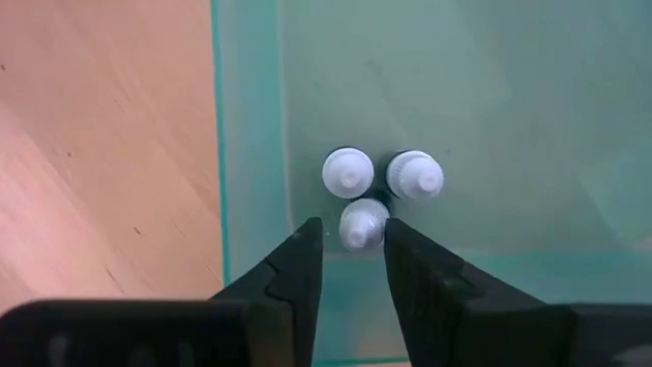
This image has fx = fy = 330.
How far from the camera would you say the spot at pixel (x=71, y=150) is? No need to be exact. 16 cm
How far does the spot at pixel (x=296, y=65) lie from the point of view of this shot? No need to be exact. 15 cm
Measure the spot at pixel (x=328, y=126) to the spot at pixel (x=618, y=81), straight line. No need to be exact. 13 cm
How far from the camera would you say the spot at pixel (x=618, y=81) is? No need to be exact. 15 cm
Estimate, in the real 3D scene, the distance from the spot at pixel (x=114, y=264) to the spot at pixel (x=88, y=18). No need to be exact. 11 cm
